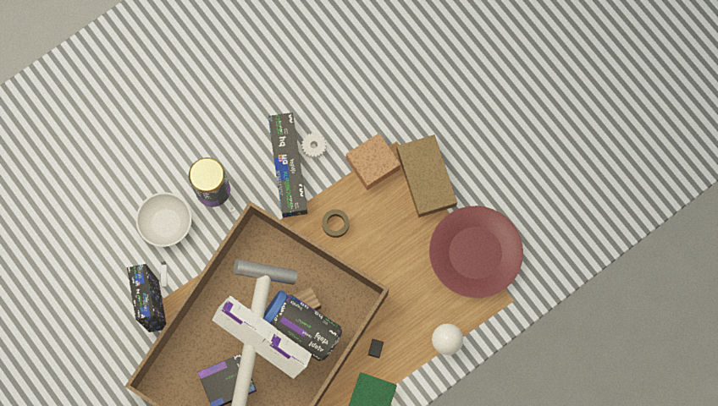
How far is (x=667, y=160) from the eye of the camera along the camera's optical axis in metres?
2.626

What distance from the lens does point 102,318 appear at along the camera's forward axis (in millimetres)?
2551

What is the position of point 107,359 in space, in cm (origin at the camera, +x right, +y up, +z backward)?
(-45.8, -28.5, -253.5)

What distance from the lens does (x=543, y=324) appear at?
11.208 feet

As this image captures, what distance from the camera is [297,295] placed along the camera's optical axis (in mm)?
2519

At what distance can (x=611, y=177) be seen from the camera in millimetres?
2617

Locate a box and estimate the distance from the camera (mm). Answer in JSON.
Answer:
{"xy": [372, 161], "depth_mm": 2578}

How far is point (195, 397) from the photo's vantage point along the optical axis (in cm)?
251.7

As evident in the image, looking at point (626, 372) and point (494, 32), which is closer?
point (494, 32)

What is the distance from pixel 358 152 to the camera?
2582 mm

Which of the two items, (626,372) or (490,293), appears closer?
(490,293)

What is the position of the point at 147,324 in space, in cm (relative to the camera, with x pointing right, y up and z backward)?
(-37.3, -21.5, -245.5)

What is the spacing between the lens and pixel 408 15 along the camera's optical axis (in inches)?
105.83

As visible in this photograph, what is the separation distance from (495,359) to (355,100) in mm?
1005

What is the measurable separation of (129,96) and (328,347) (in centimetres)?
62.9

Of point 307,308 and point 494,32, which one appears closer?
point 307,308

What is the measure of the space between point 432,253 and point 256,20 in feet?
1.868

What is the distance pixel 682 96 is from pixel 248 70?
83.2 centimetres
